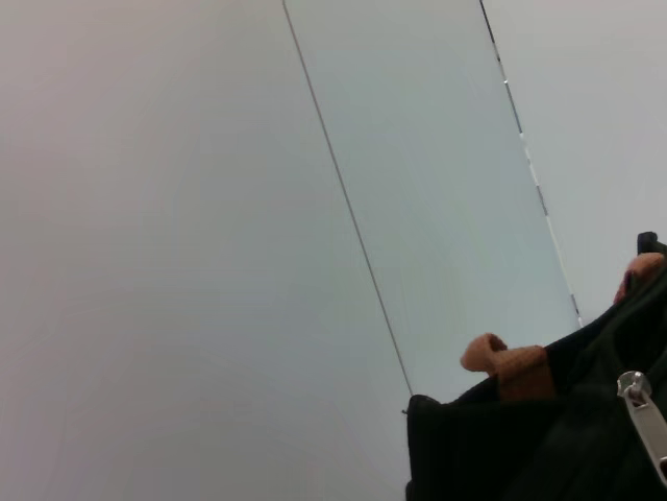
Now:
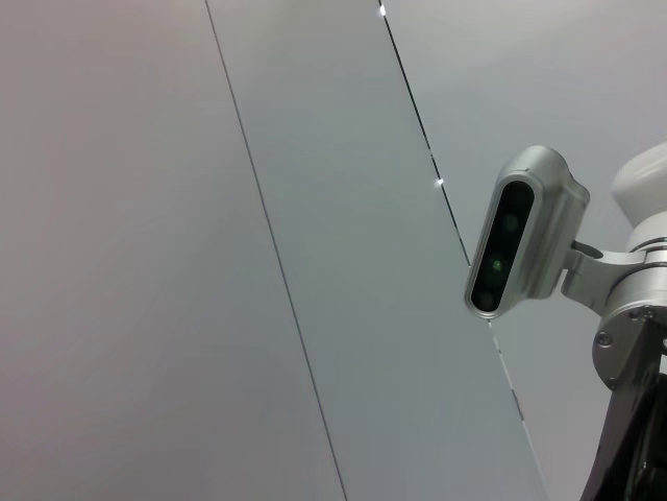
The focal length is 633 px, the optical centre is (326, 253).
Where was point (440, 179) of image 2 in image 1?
out of view
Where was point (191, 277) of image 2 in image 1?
[208, 66]
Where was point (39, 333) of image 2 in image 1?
[61, 122]
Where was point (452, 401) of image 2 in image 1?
[479, 197]
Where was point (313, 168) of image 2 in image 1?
out of view
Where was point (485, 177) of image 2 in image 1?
out of view
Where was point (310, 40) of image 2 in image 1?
out of view
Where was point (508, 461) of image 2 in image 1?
[531, 254]
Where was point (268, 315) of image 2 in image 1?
[291, 109]
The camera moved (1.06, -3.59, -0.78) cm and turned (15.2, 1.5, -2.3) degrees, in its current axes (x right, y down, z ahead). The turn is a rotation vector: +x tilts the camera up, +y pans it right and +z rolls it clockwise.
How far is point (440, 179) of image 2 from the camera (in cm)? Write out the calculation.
In image 1: out of view, so can't triangulate
Estimated depth ≈ 83.6 cm
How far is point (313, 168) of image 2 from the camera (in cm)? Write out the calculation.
In image 1: out of view, so can't triangulate
Estimated depth ≈ 71.1 cm
